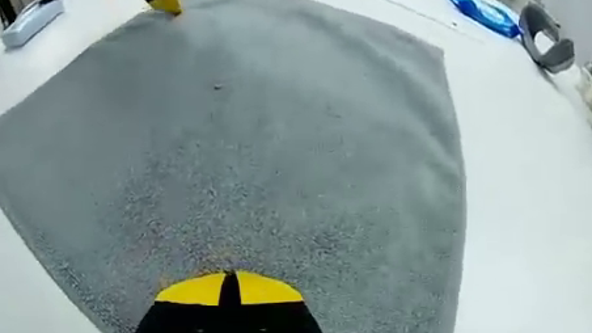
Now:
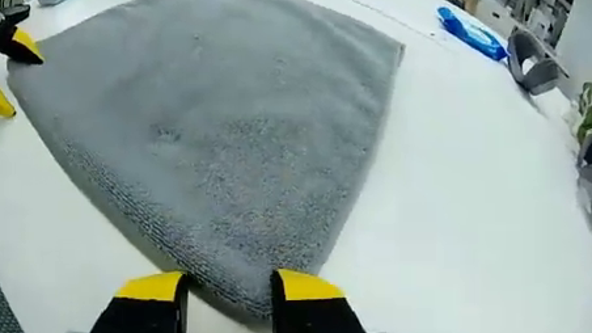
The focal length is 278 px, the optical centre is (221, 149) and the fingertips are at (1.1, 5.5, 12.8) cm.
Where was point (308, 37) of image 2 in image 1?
[349, 64]
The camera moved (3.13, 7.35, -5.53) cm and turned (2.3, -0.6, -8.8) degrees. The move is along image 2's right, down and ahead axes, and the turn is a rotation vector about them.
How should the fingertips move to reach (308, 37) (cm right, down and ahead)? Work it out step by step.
Same point in image 1: (349, 64)
Lens distortion: too large to triangulate
Estimated depth ≈ 27.4 cm
Right of the camera ≈ 9.4 cm
Down from the camera ≈ -12.2 cm
Offset = (right, down, depth) - fingertips = (9.4, -12.2, 27.4) - (1.1, 5.5, 12.8) = (8.3, -17.7, 14.6) cm
Is that point where the fingertips would close? no
